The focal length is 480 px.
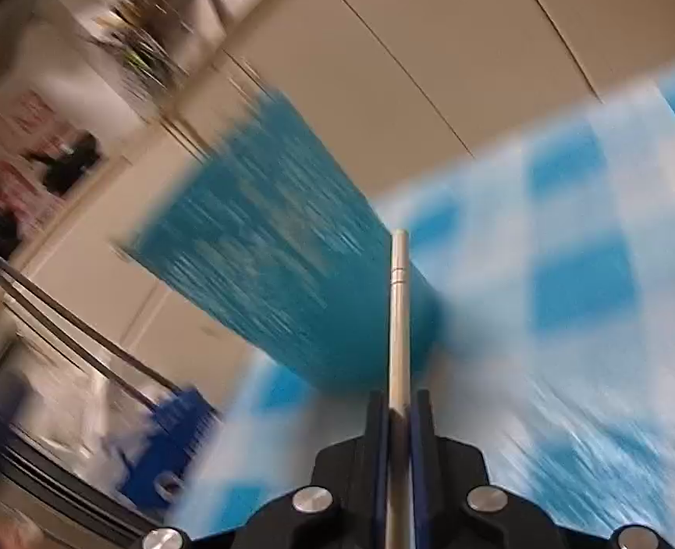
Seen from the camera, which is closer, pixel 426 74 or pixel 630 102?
pixel 630 102

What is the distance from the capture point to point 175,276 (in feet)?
0.797

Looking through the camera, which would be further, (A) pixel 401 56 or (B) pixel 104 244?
(B) pixel 104 244

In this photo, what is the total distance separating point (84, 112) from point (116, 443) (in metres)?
1.683

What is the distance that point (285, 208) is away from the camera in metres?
0.229

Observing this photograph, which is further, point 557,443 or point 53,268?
point 53,268

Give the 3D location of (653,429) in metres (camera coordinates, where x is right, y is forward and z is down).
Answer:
(0.111, 0.137, 0.055)

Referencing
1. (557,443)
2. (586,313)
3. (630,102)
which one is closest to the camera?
(557,443)

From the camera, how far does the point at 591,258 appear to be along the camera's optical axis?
219mm

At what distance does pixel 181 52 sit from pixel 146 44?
169mm

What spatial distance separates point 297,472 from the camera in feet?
0.895

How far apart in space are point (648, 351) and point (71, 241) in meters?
1.329

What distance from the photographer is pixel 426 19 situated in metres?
0.988

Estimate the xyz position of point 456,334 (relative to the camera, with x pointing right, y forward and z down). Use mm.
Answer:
(65, 258, 33)

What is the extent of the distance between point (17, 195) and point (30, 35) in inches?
31.09

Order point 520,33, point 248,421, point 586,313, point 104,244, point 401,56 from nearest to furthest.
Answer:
point 586,313 → point 248,421 → point 520,33 → point 401,56 → point 104,244

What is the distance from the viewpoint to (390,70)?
1.121 m

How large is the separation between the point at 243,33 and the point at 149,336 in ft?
2.811

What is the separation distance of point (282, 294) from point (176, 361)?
1.154 metres

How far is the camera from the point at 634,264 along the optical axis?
194 mm

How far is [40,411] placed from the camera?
93.6cm

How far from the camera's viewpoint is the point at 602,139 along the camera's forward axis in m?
0.275

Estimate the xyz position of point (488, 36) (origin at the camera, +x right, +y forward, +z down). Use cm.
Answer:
(32.9, 95.9, -54.8)
